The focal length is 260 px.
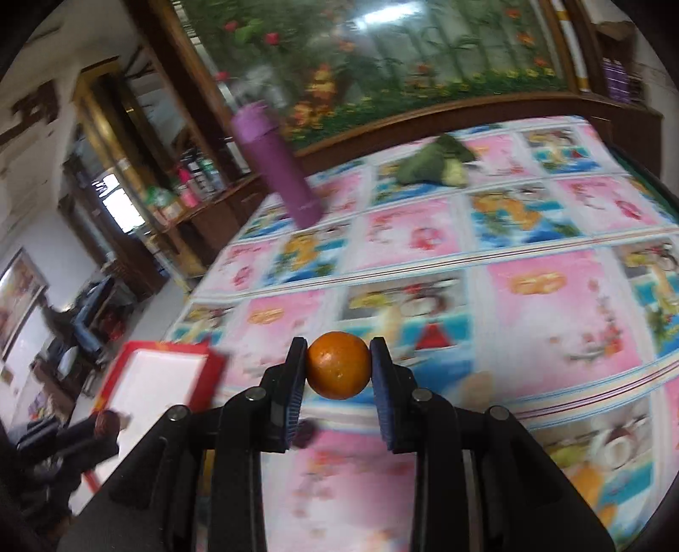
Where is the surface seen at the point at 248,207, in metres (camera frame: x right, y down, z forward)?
(-0.519, -0.433, 1.455)

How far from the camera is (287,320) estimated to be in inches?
11.12

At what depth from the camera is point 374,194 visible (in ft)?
1.388

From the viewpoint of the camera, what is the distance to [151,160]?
1597mm

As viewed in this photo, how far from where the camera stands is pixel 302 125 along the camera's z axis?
1.164m

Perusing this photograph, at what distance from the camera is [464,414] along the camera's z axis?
7.0 centimetres

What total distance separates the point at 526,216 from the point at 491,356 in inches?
7.14

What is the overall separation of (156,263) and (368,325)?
409.8cm

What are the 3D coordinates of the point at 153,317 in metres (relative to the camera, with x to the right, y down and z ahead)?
(-2.187, 0.449, 2.561)

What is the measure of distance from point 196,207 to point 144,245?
2489mm

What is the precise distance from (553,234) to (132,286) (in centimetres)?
446.9

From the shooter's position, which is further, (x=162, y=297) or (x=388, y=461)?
(x=162, y=297)

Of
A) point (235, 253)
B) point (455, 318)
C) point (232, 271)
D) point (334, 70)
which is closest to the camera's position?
point (455, 318)

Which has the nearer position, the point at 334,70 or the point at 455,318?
the point at 455,318

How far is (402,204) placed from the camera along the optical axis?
359 millimetres

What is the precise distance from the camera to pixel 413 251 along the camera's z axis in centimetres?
27.4

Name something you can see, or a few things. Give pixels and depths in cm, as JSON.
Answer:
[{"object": "colourful tablecloth", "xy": [531, 297], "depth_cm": 16.9}, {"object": "tray", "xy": [161, 373], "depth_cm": 29.0}, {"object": "purple bottle", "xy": [276, 165], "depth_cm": 36.4}]

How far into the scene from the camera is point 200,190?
158.2 centimetres
